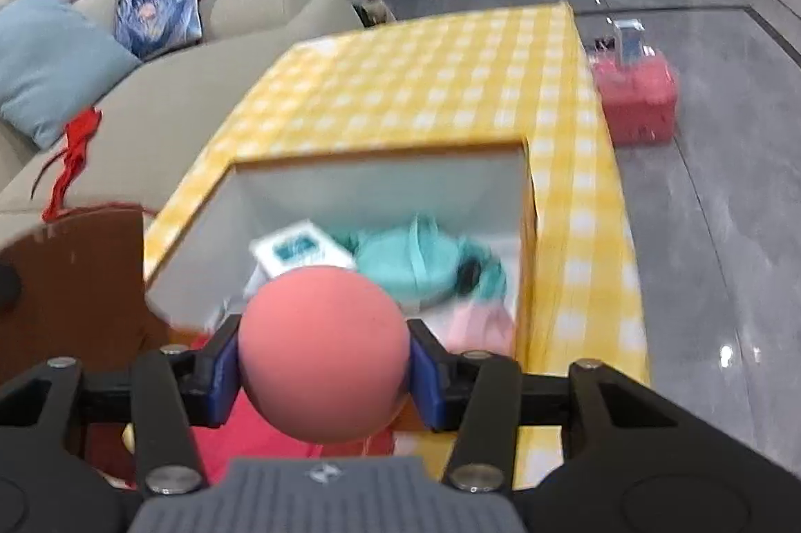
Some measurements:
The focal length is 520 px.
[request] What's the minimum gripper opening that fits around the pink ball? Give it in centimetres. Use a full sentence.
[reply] From the image, the width of the pink ball is estimated at 4.3 cm.
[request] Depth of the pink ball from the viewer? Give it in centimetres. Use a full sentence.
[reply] In this image, the depth of the pink ball is roughly 12.4 cm.
